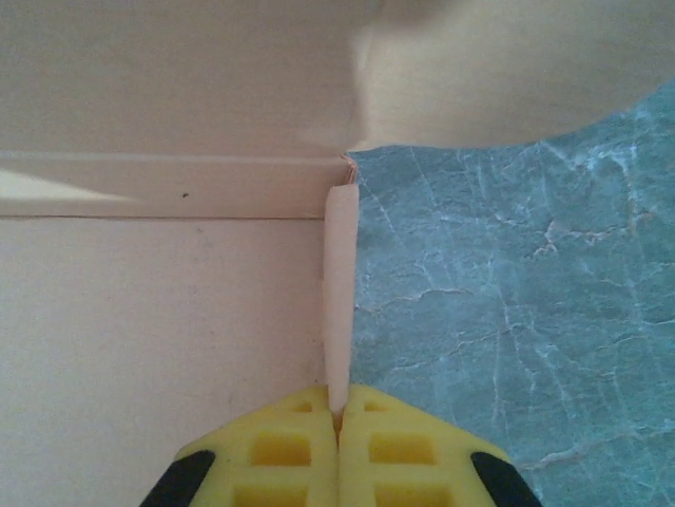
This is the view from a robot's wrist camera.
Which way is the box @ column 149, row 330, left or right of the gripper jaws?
left
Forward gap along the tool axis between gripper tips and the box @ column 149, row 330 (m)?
0.026
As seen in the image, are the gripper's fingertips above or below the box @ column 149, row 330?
below
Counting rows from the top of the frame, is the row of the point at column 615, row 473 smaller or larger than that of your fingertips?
larger
